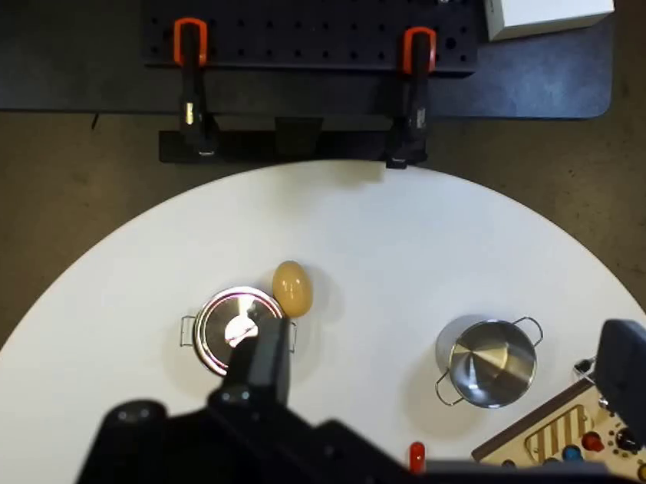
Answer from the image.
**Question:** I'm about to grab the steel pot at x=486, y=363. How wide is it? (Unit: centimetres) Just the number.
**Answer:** 11

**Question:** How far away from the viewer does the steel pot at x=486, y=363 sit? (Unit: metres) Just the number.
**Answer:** 0.60

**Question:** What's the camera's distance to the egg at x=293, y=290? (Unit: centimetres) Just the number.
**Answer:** 60

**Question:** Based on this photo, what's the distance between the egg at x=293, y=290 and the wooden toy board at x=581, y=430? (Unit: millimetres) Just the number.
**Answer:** 374

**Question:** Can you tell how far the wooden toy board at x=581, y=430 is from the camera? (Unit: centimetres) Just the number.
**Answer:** 66

